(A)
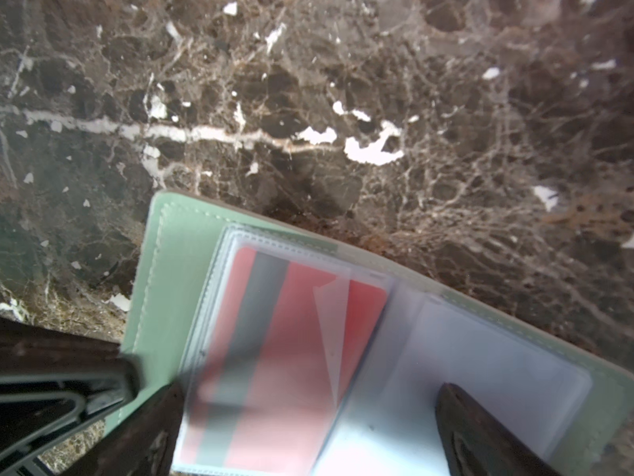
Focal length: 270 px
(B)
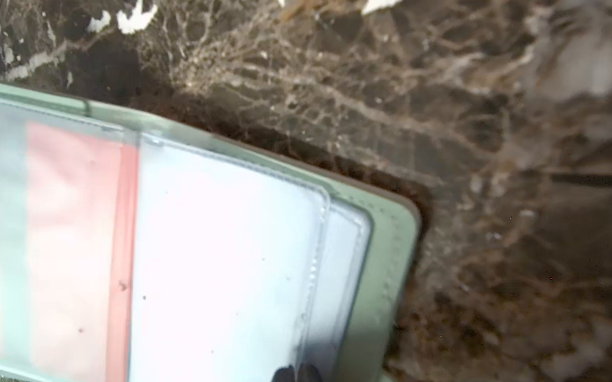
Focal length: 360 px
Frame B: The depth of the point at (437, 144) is 0.078 meters.
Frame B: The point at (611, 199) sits 0.065 meters from the camera.
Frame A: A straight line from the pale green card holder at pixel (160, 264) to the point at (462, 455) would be 0.110 meters long.
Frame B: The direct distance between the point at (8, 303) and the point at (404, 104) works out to 0.139 meters.
